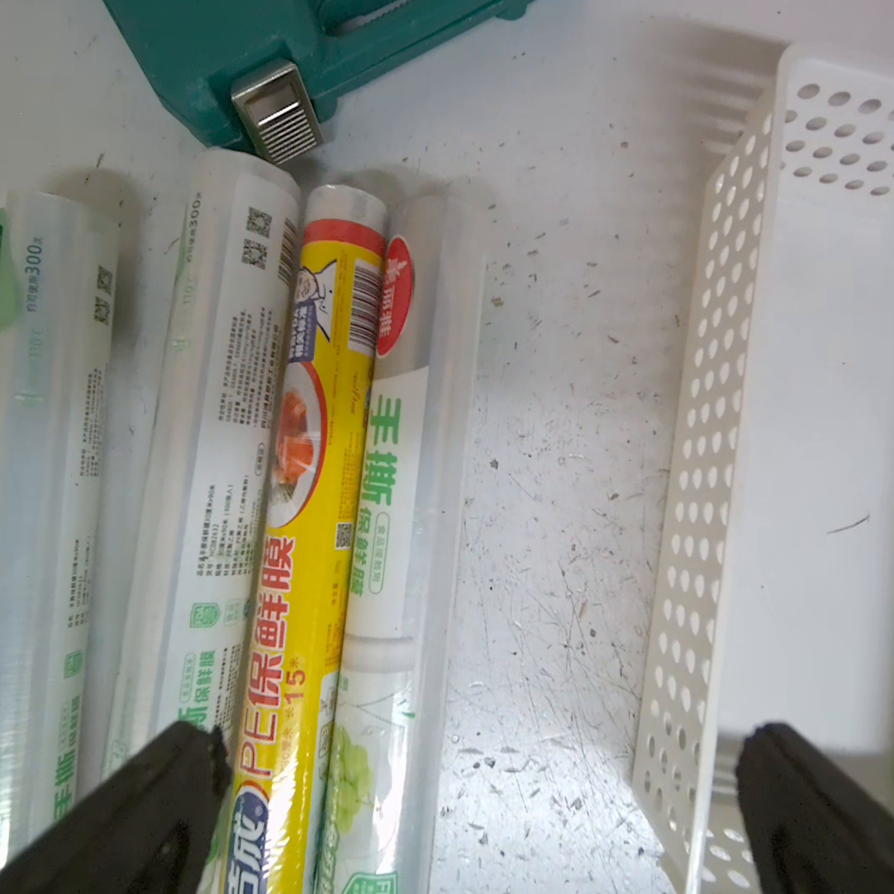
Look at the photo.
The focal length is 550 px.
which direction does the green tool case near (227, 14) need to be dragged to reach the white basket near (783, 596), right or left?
right
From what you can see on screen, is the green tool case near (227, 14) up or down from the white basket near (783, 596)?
up
